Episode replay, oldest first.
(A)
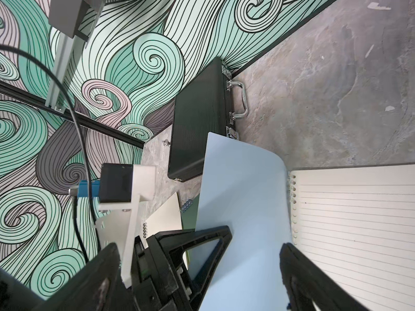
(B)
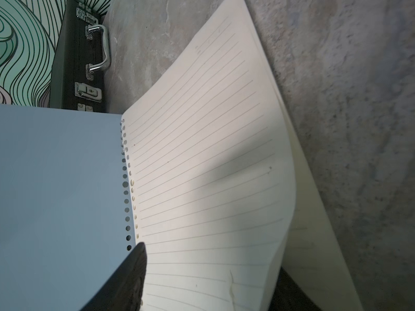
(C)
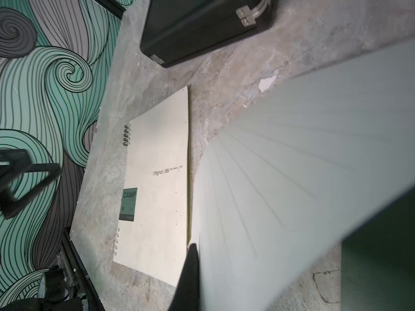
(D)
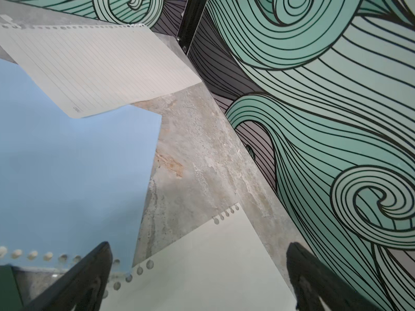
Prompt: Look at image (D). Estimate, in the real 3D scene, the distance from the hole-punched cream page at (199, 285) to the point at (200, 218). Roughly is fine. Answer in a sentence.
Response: It comes to 0.06 meters.

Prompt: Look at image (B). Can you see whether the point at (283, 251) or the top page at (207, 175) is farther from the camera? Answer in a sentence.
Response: The top page at (207, 175) is farther.

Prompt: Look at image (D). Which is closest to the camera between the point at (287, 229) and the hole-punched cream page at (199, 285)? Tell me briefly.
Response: The hole-punched cream page at (199, 285), it seems.

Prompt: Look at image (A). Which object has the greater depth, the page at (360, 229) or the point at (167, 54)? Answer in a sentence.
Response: I think the point at (167, 54).

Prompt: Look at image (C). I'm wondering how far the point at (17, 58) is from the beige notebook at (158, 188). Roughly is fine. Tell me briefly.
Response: About 0.56 meters apart.

